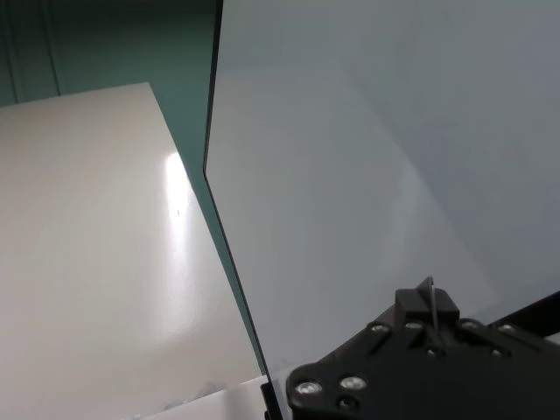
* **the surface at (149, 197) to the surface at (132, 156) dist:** 0.17 m.
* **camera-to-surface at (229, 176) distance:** 0.79 m.
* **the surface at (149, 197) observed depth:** 1.51 m.
